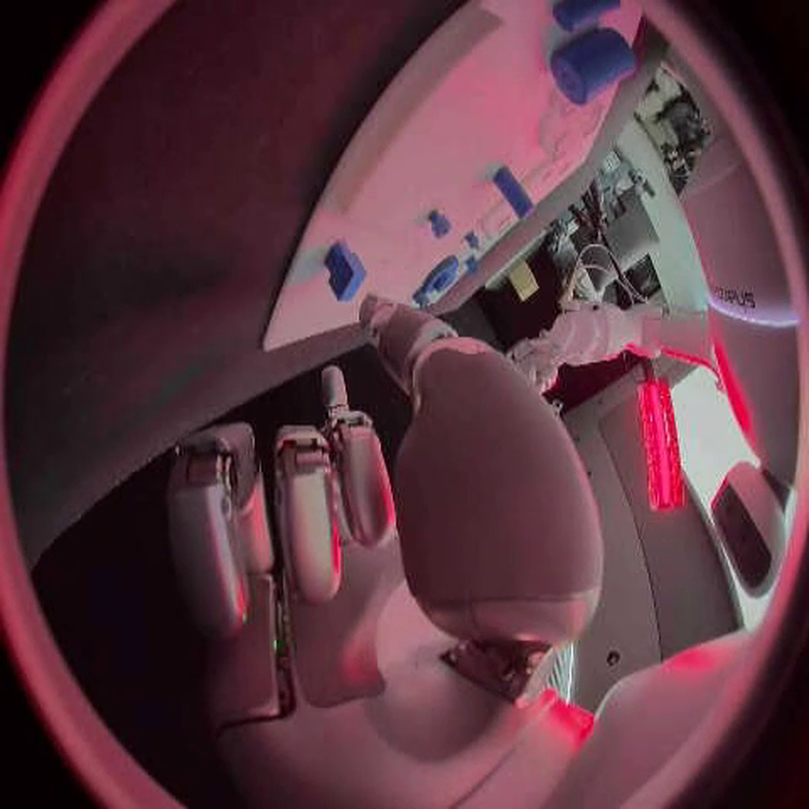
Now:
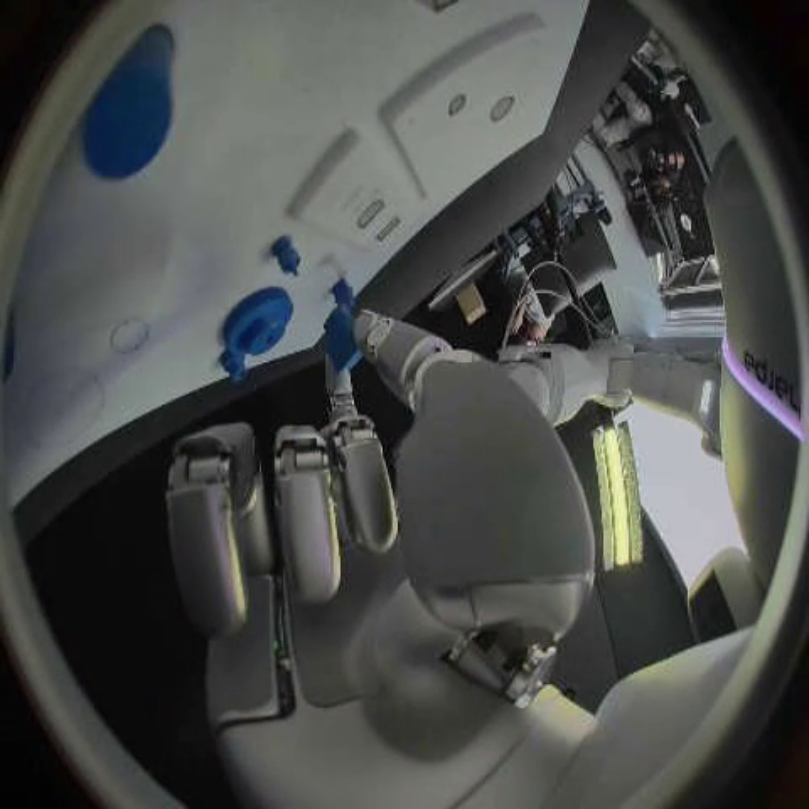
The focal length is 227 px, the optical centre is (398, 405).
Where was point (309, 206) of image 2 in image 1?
[489, 219]
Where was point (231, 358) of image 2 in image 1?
[422, 293]
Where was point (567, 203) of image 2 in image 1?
[609, 181]
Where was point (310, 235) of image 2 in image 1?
[478, 230]
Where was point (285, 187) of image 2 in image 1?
[484, 210]
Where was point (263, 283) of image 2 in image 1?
[452, 252]
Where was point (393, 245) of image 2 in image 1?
[499, 236]
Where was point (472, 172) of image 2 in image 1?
[545, 194]
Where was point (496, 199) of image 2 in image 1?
[554, 201]
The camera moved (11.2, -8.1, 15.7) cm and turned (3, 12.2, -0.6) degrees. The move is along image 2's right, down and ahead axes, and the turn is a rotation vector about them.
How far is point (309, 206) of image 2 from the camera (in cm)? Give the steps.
Same point in image 1: (489, 219)
Lens distortion: too large to triangulate
Depth by eye ≈ 10.2 cm
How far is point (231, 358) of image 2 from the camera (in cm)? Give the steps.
Same point in image 1: (422, 293)
Lens distortion: too large to triangulate
Depth by eye ≈ 16.2 cm
